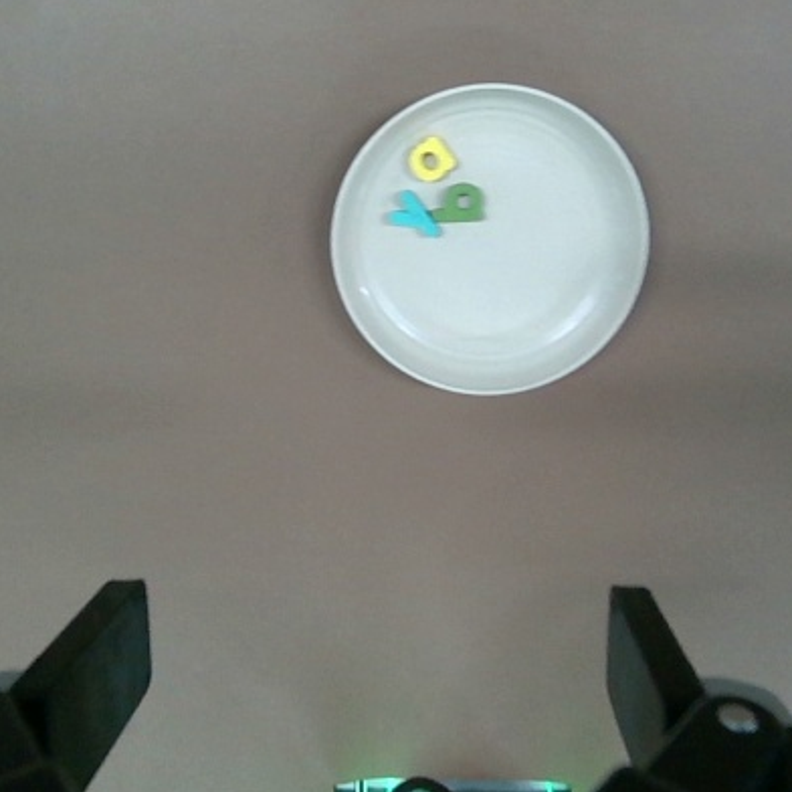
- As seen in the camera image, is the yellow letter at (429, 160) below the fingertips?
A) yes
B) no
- B
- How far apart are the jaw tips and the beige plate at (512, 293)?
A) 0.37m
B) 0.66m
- A
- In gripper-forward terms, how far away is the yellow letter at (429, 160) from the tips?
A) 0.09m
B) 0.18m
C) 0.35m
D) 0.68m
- C
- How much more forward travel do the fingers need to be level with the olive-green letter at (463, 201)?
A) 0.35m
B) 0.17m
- A
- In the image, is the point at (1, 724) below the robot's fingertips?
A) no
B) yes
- B
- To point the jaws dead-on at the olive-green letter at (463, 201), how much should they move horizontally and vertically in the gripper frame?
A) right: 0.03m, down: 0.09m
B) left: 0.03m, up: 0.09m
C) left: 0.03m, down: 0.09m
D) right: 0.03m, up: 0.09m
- D
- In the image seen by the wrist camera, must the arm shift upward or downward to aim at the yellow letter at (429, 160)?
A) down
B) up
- B
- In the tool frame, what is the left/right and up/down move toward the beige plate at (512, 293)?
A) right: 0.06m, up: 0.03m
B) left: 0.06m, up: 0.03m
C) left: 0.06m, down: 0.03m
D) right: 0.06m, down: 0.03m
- A
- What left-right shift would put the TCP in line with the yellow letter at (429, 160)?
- Right: 0.01m
